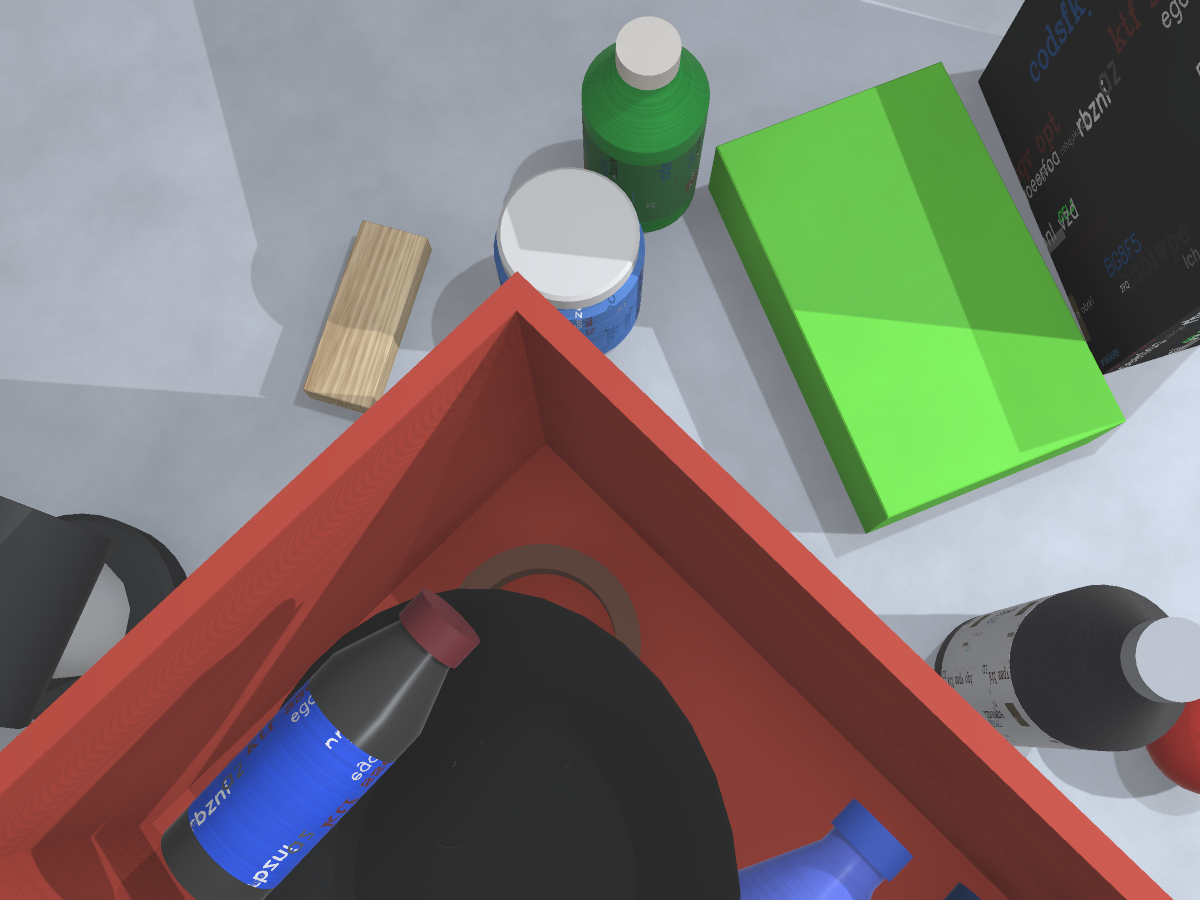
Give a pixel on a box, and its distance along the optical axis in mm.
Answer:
[908, 297], 619 mm

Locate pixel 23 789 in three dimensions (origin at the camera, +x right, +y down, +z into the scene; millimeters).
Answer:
(-200, 118, 421)

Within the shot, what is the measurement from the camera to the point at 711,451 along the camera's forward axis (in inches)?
25.83

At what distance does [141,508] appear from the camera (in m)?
0.651

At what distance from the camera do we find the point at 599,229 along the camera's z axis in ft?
1.910

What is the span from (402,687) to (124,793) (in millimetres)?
170

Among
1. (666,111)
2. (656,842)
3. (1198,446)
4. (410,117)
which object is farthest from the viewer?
(410,117)

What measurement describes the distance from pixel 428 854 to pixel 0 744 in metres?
0.279

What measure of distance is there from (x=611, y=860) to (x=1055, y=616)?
0.202 meters

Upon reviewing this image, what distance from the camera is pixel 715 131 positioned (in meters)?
0.697

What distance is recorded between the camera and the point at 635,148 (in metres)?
0.587

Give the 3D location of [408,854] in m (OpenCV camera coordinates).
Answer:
(-0.077, 0.162, 0.486)

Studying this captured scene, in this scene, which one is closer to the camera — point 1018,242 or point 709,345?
point 1018,242

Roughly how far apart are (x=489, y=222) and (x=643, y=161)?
0.123 m

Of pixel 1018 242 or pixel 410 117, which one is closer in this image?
pixel 1018 242

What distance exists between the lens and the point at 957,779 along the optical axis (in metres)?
0.468

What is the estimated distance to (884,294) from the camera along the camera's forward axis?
620mm

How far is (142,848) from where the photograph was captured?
57.7 cm
